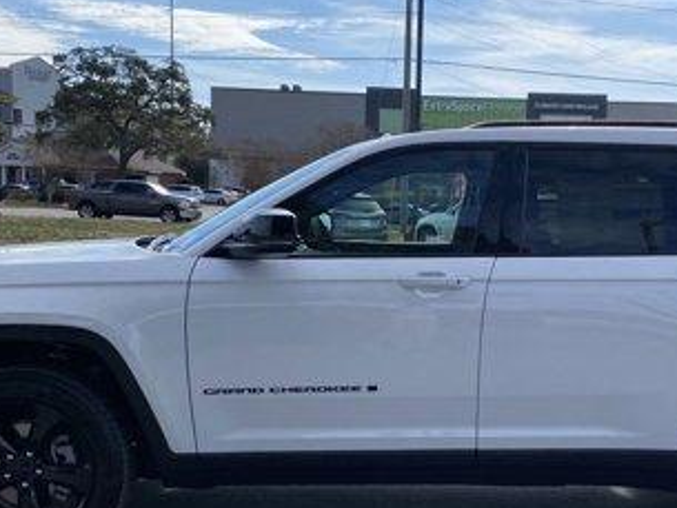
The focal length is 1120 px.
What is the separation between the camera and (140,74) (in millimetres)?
68529

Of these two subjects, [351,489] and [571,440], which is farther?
[351,489]

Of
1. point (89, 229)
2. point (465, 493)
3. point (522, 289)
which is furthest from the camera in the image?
point (89, 229)

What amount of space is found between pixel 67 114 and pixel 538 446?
6675 centimetres

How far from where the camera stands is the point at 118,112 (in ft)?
223

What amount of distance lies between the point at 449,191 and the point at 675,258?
0.99m

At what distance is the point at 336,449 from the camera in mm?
4609

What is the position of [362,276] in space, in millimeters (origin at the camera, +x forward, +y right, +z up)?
(4578, 101, -91)

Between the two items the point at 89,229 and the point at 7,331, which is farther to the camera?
the point at 89,229

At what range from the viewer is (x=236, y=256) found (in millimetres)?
4612

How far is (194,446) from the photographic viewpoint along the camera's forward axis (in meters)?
4.68

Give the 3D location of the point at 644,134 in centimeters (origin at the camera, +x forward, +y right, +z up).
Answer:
(474, 131, 52)

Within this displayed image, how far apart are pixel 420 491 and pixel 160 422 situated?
1832 millimetres

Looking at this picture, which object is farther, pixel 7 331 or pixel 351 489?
pixel 351 489

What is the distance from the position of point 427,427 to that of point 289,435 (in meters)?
0.57

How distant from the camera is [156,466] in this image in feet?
15.7

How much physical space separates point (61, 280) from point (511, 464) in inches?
78.4

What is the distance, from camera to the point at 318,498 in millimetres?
5846

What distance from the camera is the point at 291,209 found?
476 centimetres

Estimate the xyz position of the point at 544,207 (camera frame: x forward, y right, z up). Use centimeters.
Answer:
(467, 87, 20)

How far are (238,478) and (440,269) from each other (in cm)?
121

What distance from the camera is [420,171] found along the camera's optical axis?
15.6ft

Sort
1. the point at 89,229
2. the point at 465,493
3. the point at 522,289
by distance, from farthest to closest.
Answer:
the point at 89,229 > the point at 465,493 > the point at 522,289
